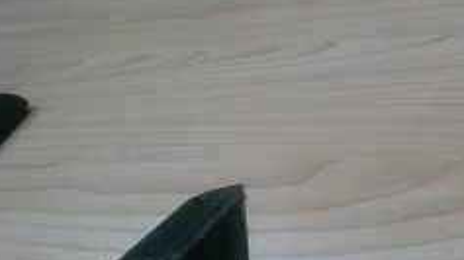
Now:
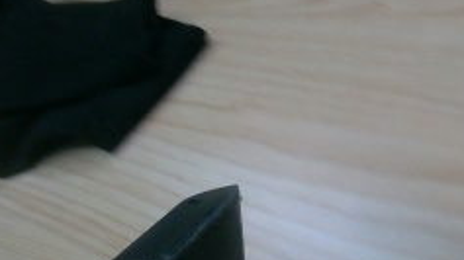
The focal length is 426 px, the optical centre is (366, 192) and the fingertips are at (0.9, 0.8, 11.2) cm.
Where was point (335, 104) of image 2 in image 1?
[153, 142]
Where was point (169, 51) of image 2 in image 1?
out of view
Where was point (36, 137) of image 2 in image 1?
out of view
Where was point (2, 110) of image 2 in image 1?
out of view
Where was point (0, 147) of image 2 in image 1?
out of view
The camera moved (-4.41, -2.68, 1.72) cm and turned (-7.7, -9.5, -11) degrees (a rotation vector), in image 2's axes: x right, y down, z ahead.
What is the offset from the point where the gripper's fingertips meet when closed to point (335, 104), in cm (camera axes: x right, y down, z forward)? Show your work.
In image 1: (153, 142)
Lens distortion: small
Corrected for the turn = (153, 142) rotated by (7.7, 9.5, 11) degrees = (248, 56)
Parallax in x = 248 - 335 = -87 px
Pixels from centre = 248 - 366 = -118 px
Depth = (focal length · move right - pixels from centre · move ahead) / parallax = (426 · (-4.41) - (-118) · 1.72) / (-87) = (-1878.66 - (-202.96)) / (-87) = -1675.7 / (-87) = 19.3 cm
Right of the camera = (x - centre x) · depth / focal length = (335 - 366) · 19.3 / 426 = -1.4 cm
Down from the camera = (y - centre y) · depth / focal length = (104 - 192) · 19.3 / 426 = -4.0 cm
Offset = (right, down, depth) - fingertips = (-1.4, -4.0, 19.3) - (0.9, 0.8, 11.2) = (-2.3, -4.8, 8.1) cm
Between the fingers? no
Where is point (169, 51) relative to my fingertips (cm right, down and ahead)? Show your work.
In image 1: out of view, so can't triangulate
Depth ≈ 22.1 cm
Right of the camera = (x - centre x) · depth / focal length = (169 - 366) · 22.1 / 426 = -10.2 cm
Down from the camera = (y - centre y) · depth / focal length = (51 - 192) · 22.1 / 426 = -7.3 cm
Offset = (right, down, depth) - fingertips = (-10.2, -7.3, 22.1) - (0.9, 0.8, 11.2) = (-11.1, -8.1, 10.9) cm
Between the fingers? no
